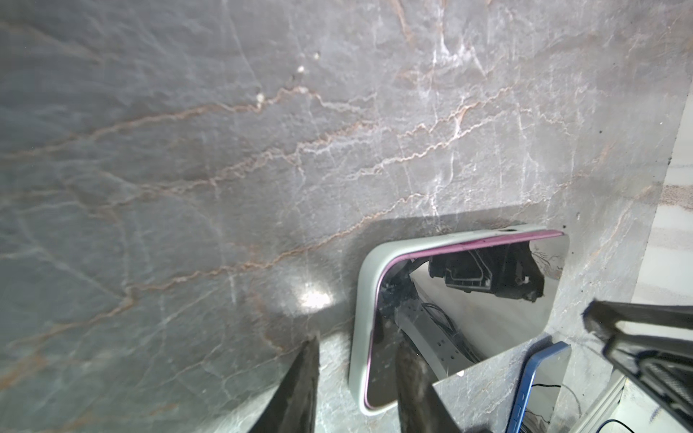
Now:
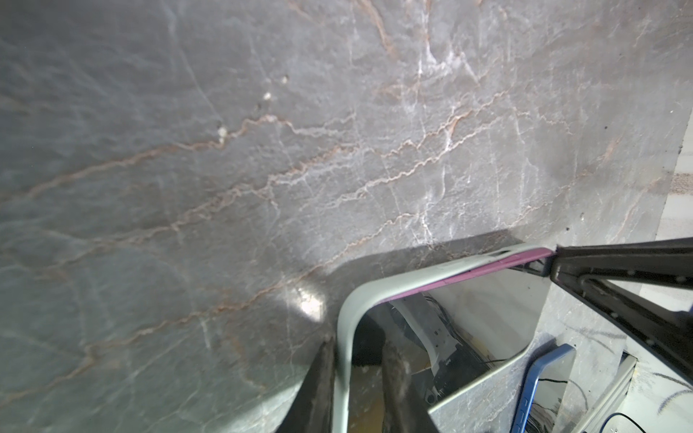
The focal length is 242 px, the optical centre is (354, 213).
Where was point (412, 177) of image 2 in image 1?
[424, 159]
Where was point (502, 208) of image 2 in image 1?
[504, 199]
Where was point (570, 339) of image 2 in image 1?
[565, 339]
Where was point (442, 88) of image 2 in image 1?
[453, 79]
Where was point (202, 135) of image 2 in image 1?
[243, 99]
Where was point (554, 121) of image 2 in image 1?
[553, 120]
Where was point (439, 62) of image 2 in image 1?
[451, 54]
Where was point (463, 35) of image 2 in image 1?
[473, 31]
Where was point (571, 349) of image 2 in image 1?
[567, 346]
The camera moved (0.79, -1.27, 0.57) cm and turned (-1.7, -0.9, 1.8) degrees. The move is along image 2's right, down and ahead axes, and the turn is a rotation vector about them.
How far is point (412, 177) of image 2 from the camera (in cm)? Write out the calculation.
In image 1: (424, 159)
Lens distortion: small
Without the rotation = (424, 159) rotated by (1.7, 0.9, -1.8) degrees = (427, 149)
Shift in y = 149 - 177 = -28 px
Pixels from centre = 149 - 213 = -64 px
Depth = (focal length * move down - pixels from centre * move ahead) / shift = (242 * (-1.27) - (-64) * 0.57) / (-28) = (-307.34 - (-36.48)) / (-28) = -270.86 / (-28) = 9.7 cm
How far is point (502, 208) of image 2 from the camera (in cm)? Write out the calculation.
In image 1: (504, 199)
Lens distortion: small
Without the rotation = (504, 199) rotated by (1.7, 0.9, -1.8) degrees = (509, 187)
Shift in y = 187 - 208 = -21 px
Pixels from centre = 187 - 213 = -26 px
Depth = (focal length * move down - pixels from centre * move ahead) / shift = (242 * (-1.27) - (-26) * 0.57) / (-21) = (-307.34 - (-14.82)) / (-21) = -292.52 / (-21) = 13.9 cm
